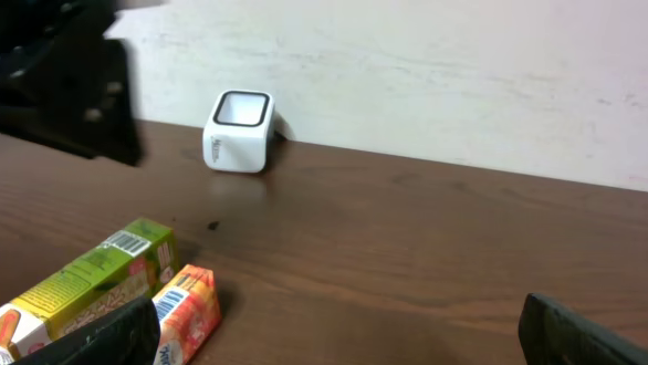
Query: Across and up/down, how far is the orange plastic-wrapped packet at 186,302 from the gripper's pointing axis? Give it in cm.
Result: 10.1cm left; 9.4cm down.
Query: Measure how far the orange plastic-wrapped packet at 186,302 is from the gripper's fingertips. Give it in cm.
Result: 18.1cm.
